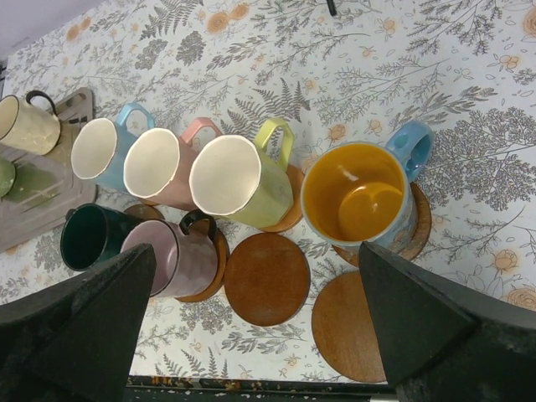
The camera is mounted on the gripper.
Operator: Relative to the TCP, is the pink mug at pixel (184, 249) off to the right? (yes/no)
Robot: No.
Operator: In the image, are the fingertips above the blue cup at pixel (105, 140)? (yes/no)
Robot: No.
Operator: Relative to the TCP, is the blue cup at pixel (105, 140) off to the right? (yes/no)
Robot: No.
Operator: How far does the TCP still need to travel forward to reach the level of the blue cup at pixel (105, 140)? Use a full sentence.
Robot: Along the tool axis, the blue cup at pixel (105, 140) sits beyond the tool tip by 10.9in.
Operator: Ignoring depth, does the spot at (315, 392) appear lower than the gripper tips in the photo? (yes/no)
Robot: Yes.
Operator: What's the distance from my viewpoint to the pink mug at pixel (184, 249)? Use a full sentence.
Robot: The pink mug at pixel (184, 249) sits 15.6in from the camera.
